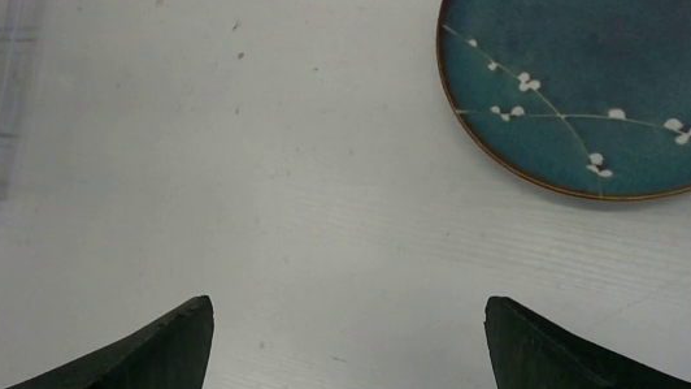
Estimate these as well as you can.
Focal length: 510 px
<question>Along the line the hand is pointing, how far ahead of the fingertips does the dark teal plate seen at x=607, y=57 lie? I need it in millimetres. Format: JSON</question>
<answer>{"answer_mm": 200}</answer>
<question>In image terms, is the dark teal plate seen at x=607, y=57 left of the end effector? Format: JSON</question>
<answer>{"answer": false}</answer>
